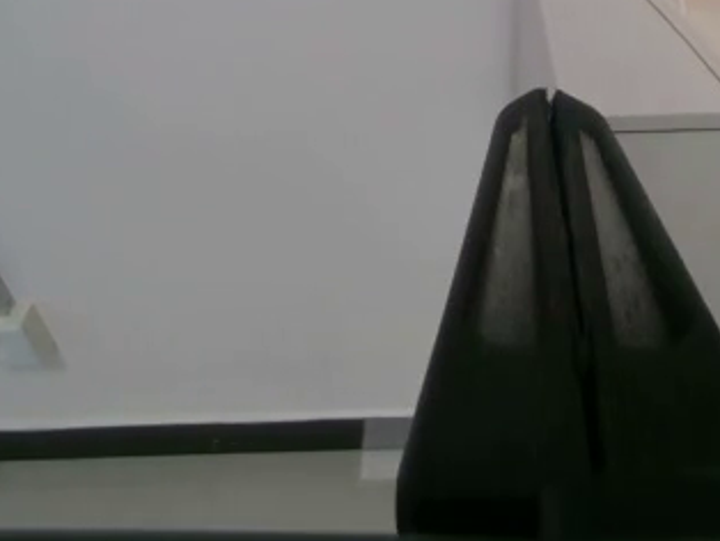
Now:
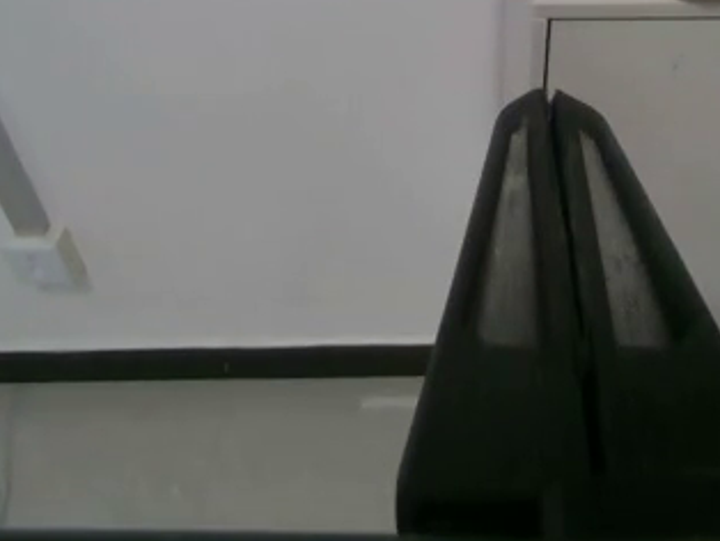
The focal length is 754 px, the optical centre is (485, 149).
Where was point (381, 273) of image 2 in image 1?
[383, 347]
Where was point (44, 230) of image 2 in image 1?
[8, 309]
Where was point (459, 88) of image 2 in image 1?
[468, 154]
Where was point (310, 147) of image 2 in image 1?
[301, 219]
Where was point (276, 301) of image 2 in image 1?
[267, 376]
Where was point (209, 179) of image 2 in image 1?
[189, 254]
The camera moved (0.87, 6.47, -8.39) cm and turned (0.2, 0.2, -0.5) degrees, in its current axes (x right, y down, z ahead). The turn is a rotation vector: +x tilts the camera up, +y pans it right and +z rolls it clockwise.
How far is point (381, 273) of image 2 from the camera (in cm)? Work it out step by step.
Match in image 1: (383, 347)
Lens distortion: small
Corrected for the turn = (383, 347) rotated by (-0.2, -0.2, 0.5) degrees = (378, 349)
Disparity in y = 349 - 273 = 76 px
Pixels from centre = 349 - 149 = 200 px
Depth = (focal length · move down - pixels from centre · move ahead) / disparity = (754 · 6.47 - 200 · (-8.39)) / 76 = (4878.38 - (-1678)) / 76 = 6556.38 / 76 = 86.3 cm
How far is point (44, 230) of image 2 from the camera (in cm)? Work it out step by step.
Match in image 1: (8, 309)
Lens distortion: small
Corrected for the turn = (8, 309) rotated by (-0.2, -0.2, 0.5) degrees = (3, 308)
Disparity in y = 308 - 230 = 78 px
Pixels from centre = 308 - 149 = 159 px
Depth = (focal length · move down - pixels from centre · move ahead) / disparity = (754 · 6.47 - 159 · (-8.39)) / 78 = (4878.38 - (-1334.01)) / 78 = 6212.39 / 78 = 79.6 cm
